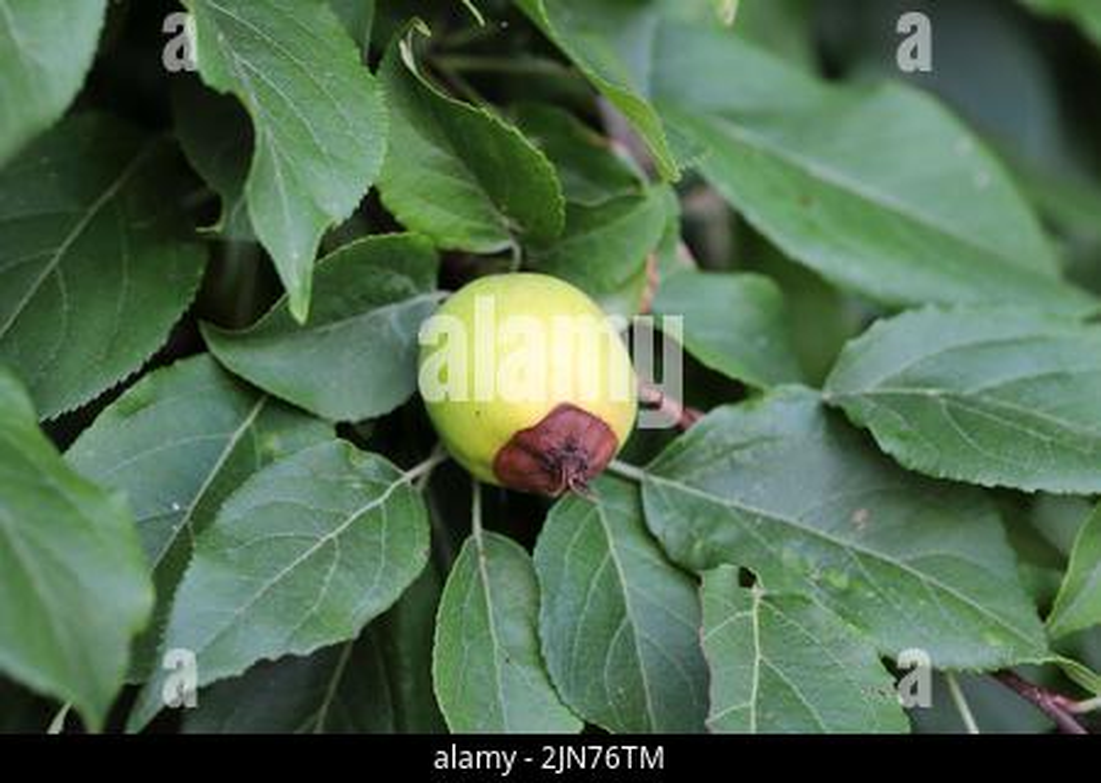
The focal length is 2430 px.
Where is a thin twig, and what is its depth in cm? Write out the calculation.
Location: (1043, 701)
Edges: (999, 671), (1087, 732)
Apparent size = √((1087 − 999)² + (732 − 671)²) = 107 px
Actual size ≈ 1.9 cm
Distance from the camera = focal length × actual size ÷ apparent size = 2430 × 1.9 ÷ 107 = 43.1 cm
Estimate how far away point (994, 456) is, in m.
0.439
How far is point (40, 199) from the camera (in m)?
0.442
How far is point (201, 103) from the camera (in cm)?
44.7
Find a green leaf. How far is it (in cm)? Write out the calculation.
Location: (845, 529)
Edges: (669, 446), (1041, 627)
Apparent size = √((1041 − 669)² + (627 − 446)²) = 414 px
Actual size ≈ 7.5 cm
Distance from the camera = focal length × actual size ÷ apparent size = 2430 × 7.5 ÷ 414 = 44.0 cm
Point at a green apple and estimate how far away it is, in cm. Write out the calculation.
Location: (527, 382)
Edges: (456, 294), (600, 471)
Apparent size = √((600 − 456)² + (471 − 294)²) = 228 px
Actual size ≈ 3.9 cm
Distance from the camera = focal length × actual size ÷ apparent size = 2430 × 3.9 ÷ 228 = 41.6 cm
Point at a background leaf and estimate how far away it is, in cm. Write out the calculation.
Location: (855, 177)
Edges: (654, 64), (1089, 304)
Apparent size = √((1089 − 654)² + (304 − 64)²) = 497 px
Actual size ≈ 11.1 cm
Distance from the camera = focal length × actual size ÷ apparent size = 2430 × 11.1 ÷ 497 = 54.3 cm
